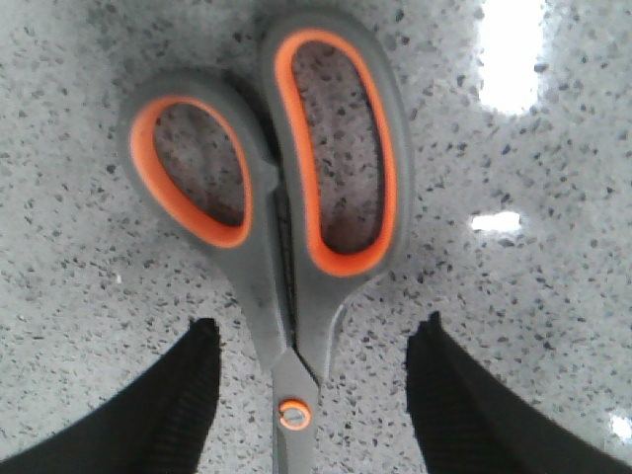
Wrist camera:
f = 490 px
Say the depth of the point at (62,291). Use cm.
The camera sees the point at (62,291) at a depth of 16.5 centimeters.
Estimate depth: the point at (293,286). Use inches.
The point at (293,286) appears at a camera distance of 5.6 inches.
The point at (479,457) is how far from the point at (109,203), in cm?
The estimated distance from the point at (479,457) to the point at (109,203) is 12.3 centimeters.
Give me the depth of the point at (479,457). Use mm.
From where the picture was taken, the point at (479,457) is about 75 millimeters away.
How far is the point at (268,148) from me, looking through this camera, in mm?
From where the picture was taken, the point at (268,148) is about 127 millimeters away.
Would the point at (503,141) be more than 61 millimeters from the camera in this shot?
yep
